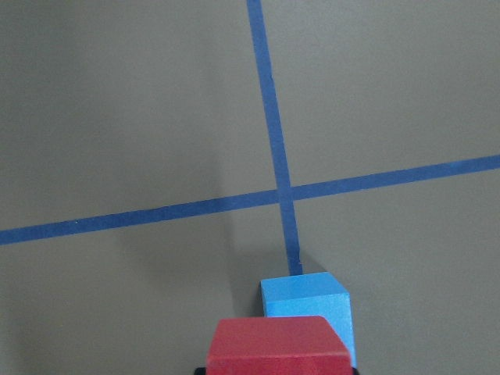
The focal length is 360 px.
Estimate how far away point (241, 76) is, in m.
0.26
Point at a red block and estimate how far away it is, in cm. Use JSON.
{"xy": [298, 345], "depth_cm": 13.7}
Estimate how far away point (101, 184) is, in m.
0.25
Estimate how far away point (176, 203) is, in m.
0.26
